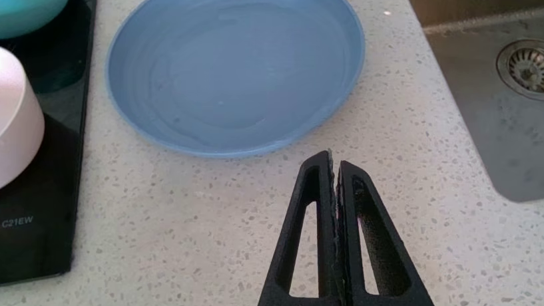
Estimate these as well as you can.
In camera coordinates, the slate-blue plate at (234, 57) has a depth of 0.369m.
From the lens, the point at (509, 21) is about 0.674m away.
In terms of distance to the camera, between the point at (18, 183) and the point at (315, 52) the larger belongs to the point at (315, 52).
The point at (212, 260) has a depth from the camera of 0.275m.
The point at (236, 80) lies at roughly 0.354m from the camera.
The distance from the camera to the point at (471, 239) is 0.268m.
